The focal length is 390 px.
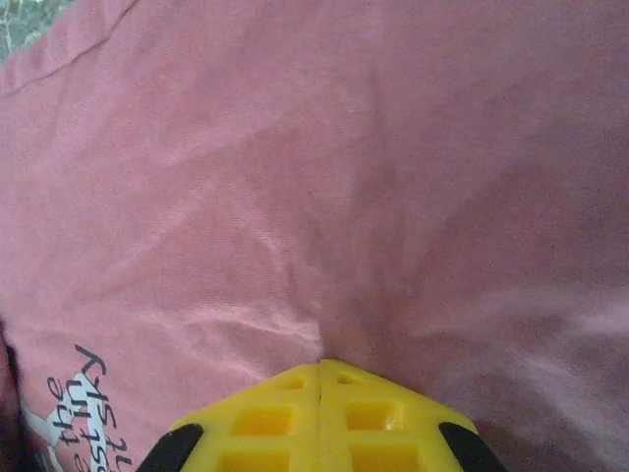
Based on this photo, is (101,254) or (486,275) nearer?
(486,275)

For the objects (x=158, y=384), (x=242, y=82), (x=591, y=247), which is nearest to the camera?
(x=591, y=247)

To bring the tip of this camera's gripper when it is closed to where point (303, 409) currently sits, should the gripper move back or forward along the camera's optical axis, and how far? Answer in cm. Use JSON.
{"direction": "back", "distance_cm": 2.4}

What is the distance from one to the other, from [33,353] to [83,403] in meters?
0.039

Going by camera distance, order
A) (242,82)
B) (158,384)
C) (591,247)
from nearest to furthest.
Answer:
1. (591,247)
2. (242,82)
3. (158,384)

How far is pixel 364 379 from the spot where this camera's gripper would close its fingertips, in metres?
0.017

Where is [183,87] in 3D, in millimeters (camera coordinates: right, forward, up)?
(-34, 97, 38)

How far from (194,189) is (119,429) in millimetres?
113

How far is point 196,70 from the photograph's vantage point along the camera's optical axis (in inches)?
3.70

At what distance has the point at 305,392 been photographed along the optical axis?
7.5cm

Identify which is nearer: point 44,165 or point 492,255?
point 492,255

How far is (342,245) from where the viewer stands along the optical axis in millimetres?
84

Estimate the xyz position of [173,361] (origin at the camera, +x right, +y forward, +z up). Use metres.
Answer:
(-0.046, 0.124, -0.040)

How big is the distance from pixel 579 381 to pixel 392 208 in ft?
0.146

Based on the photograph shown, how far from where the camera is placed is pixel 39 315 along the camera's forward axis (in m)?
0.168

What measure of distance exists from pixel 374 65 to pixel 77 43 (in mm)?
97

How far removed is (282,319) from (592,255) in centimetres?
6.7

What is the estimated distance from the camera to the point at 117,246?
5.00 inches

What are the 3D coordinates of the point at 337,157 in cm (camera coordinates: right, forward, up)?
(0.5, 8.0, 1.6)

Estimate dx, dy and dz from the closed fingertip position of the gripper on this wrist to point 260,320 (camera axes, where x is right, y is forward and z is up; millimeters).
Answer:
(-16, 8, 13)

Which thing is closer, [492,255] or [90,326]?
[492,255]

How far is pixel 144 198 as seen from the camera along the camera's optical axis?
11.4cm

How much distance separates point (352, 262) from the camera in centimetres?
8.4

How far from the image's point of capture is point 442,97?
0.221ft

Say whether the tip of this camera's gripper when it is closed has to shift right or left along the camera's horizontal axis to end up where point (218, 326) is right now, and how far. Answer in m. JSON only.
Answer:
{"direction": "left", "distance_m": 0.029}

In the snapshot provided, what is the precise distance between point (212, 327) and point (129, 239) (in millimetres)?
41

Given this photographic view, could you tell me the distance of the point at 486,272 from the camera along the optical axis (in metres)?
0.070
